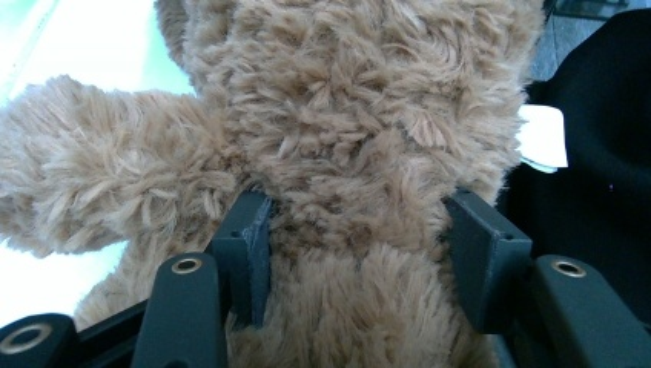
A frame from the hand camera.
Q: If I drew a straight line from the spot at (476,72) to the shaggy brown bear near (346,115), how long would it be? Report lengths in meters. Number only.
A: 0.037
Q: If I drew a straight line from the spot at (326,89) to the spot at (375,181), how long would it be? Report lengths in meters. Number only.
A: 0.028
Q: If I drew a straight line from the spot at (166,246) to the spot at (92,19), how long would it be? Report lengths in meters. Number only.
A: 0.232
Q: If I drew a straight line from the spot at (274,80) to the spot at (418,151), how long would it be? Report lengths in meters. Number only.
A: 0.044
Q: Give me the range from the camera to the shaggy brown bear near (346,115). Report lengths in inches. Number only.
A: 3.5
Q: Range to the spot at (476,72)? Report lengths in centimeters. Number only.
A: 8.9
